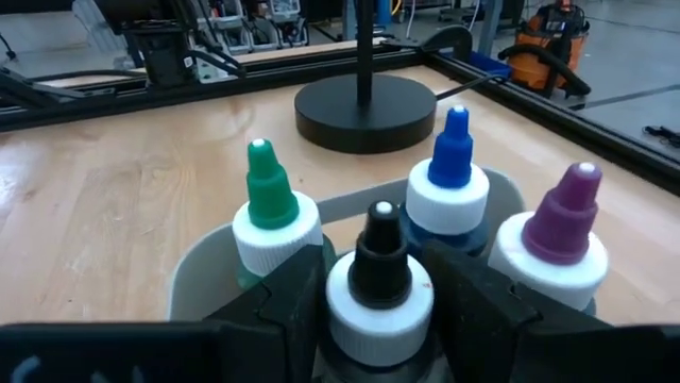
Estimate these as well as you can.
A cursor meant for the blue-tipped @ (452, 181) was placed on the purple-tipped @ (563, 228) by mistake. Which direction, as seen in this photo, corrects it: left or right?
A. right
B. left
B.
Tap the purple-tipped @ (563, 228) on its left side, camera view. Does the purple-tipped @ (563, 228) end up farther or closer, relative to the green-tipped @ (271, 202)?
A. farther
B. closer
A.
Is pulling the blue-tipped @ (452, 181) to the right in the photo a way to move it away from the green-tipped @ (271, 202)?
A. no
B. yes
B.
